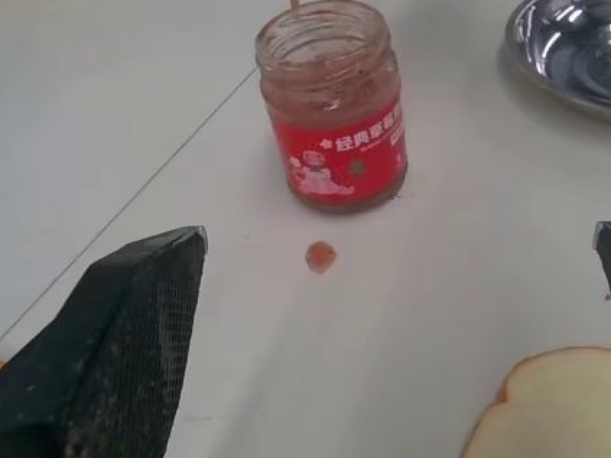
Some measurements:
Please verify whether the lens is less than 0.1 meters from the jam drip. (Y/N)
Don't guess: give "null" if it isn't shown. N
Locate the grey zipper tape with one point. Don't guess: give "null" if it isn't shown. null
